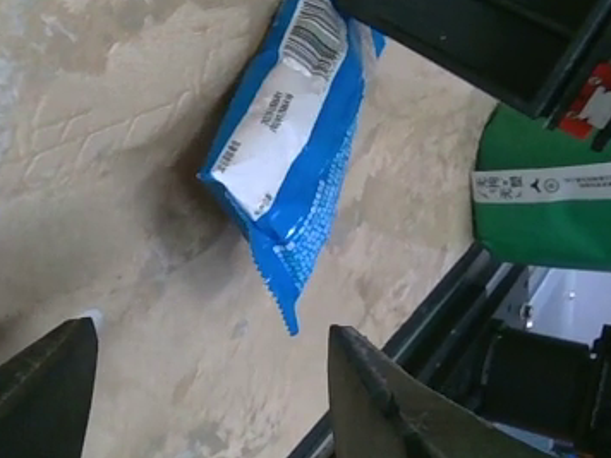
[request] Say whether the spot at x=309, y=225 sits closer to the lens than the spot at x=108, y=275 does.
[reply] No.
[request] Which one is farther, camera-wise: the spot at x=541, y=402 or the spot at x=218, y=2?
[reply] The spot at x=541, y=402.
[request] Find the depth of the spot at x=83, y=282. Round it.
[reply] 7 in.
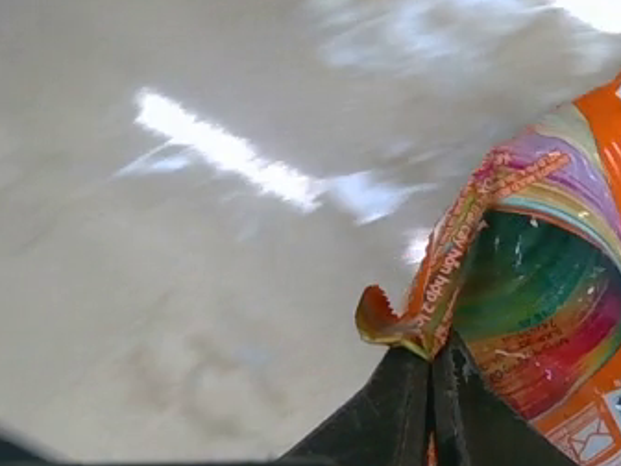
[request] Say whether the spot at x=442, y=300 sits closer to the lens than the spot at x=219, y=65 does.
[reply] Yes.
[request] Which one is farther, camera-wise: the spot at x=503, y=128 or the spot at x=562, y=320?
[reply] The spot at x=503, y=128.
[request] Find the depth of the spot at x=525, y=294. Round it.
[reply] 6 in.
